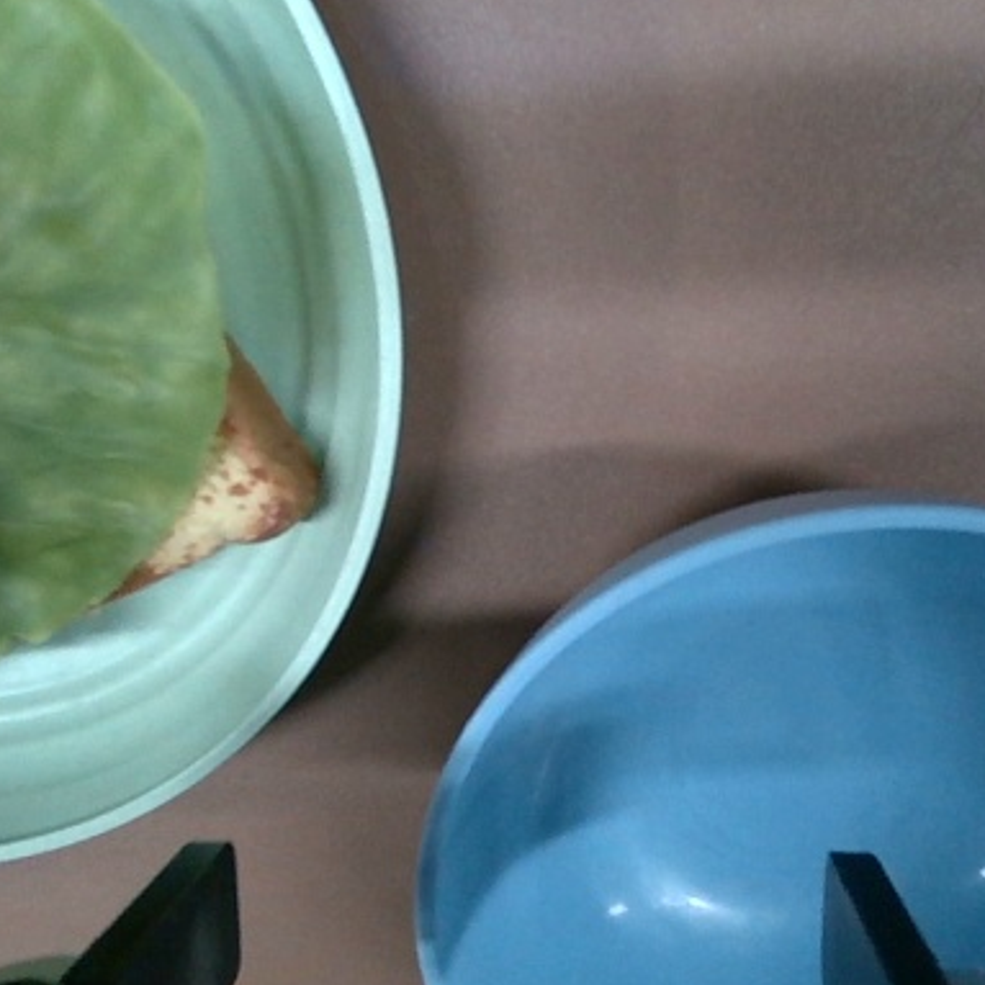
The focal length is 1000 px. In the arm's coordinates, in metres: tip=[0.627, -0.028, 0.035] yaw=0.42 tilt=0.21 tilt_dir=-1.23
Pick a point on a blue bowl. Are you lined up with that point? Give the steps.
Blue bowl: pixel (983, 698)
Going straight down, the gripper lands at: (536, 864)
Gap right in the image ~ 0.081 m
Gap up in the image ~ 0.023 m
Image right, in the arm's axes = (cos(yaw), sin(yaw)) = (cos(0.42), sin(0.42)) = (0.913, 0.408)
Image up, in the arm's axes = (-sin(yaw), cos(yaw)) = (-0.408, 0.913)
Move = gap right * image right + gap up * image up = 0.081 * (0.913, 0.408) + 0.023 * (-0.408, 0.913) = (0.065, 0.054) m
Target = tip + move = (0.627, -0.028) + (0.065, 0.054) = (0.692, 0.026) m
Distance to move = sqrt(0.065**2 + 0.054**2) = 0.085 m
Lined up (within 0.02 m)? 0.085 >= 0.02, so no
